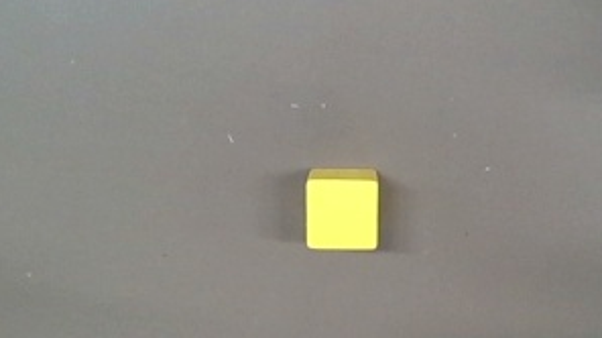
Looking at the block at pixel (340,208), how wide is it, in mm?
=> That'd be about 52 millimeters.
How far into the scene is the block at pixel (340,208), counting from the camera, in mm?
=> Depth: 547 millimeters.
